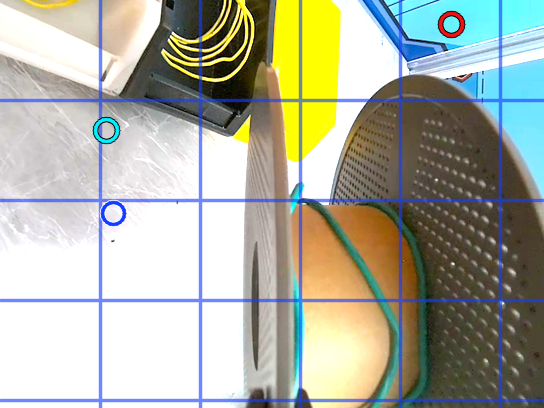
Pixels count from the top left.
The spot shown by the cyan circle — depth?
By my estimate, the spot shown by the cyan circle is 305mm from the camera.
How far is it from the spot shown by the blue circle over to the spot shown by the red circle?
The 3D distance between the spot shown by the blue circle and the spot shown by the red circle comes to 783mm.
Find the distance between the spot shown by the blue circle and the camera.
The spot shown by the blue circle has a depth from the camera of 309mm.
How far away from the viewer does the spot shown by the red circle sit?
The spot shown by the red circle has a depth from the camera of 758mm.
